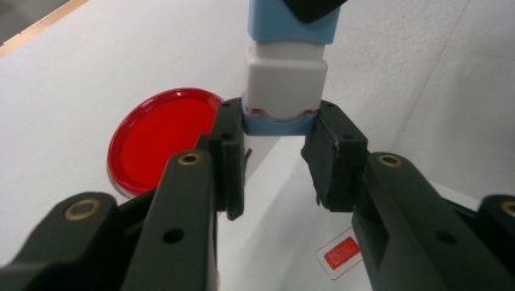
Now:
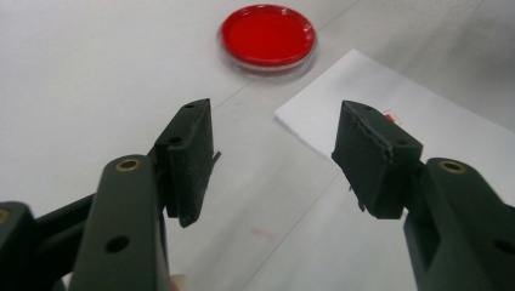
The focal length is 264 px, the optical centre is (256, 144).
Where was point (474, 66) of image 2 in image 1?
[476, 108]
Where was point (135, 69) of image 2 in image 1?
[16, 223]
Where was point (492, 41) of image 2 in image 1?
[497, 58]
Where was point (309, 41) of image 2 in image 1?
hidden
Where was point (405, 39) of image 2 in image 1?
[365, 87]
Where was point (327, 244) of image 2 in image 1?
out of view
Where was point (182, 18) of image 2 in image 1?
[84, 128]
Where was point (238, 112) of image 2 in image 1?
hidden
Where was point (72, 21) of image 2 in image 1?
out of view
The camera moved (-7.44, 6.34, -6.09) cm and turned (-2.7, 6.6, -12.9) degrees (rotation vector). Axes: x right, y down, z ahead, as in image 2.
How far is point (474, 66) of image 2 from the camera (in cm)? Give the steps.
In image 1: (476, 108)
Lens distortion: small
Without the rotation = (476, 108) rotated by (2.7, -6.6, 12.9) degrees = (433, 142)
Shift in y = 142 - 66 = 76 px
Pixels from centre = 142 - 144 = -2 px
Depth = (focal length × move down - pixels from centre × move ahead) / shift = (264 × 6.34 - (-2) × (-6.09)) / 76 = (1673.76 - 12.18) / 76 = 1661.58 / 76 = 21.9 cm
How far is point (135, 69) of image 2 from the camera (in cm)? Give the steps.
In image 1: (16, 223)
Lens distortion: small
Without the rotation = (16, 223) rotated by (2.7, -6.6, 12.9) degrees = (-56, 153)
Shift in x = -56 - 135 = -191 px
Pixels from centre = -56 - 256 = -312 px
Depth = (focal length × move right - pixels from centre × move ahead) / shift = (264 × (-7.44) - (-312) × (-6.09)) / (-191) = (-1964.16 - 1900.08) / (-191) = -3864.24 / (-191) = 20.2 cm
